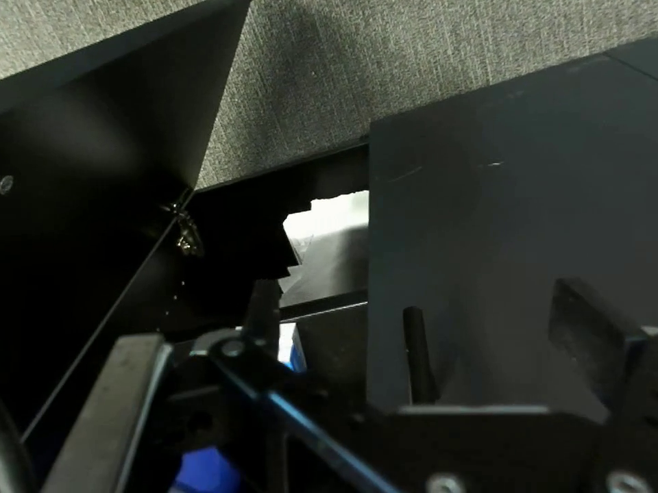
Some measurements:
| the spot at pixel [458, 452] depth | 81 millimeters. |
| the spot at pixel [570, 205] range from camera | 359 millimeters. |
| distance camera to the spot at pixel [521, 418] | 95 millimeters. |
| line length the spot at pixel [299, 361] to the spot at pixel [521, 418] | 357 millimeters. |
